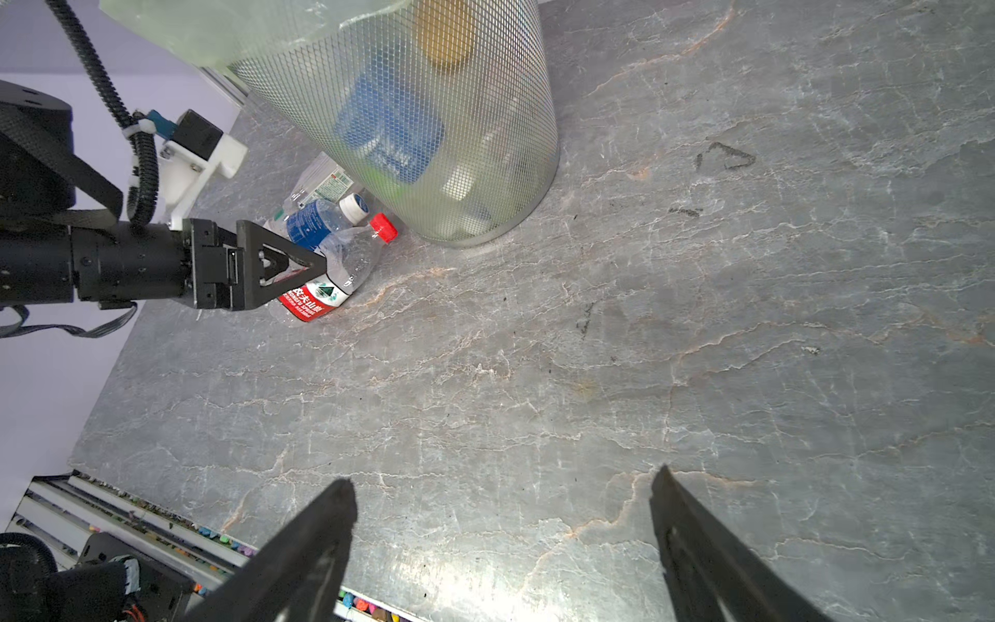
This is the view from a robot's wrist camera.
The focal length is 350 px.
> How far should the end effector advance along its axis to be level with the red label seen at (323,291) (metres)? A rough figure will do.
0.31 m
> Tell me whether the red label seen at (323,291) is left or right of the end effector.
left
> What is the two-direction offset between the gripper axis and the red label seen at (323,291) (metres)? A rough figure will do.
0.21 m to the left, 0.09 m down
